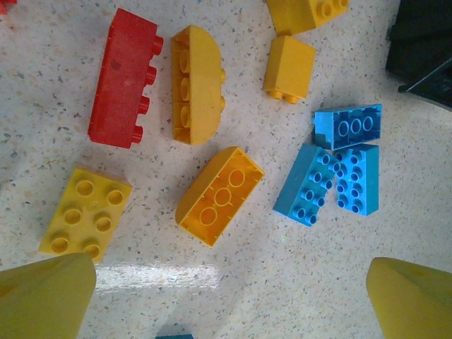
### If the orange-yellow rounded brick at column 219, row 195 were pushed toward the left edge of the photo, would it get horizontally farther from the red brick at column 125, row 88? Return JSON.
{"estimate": "no"}

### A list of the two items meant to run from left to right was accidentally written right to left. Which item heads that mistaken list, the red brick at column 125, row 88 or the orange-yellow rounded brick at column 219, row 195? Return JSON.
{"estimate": "the orange-yellow rounded brick"}

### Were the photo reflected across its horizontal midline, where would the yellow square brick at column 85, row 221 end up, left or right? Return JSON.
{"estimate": "left"}

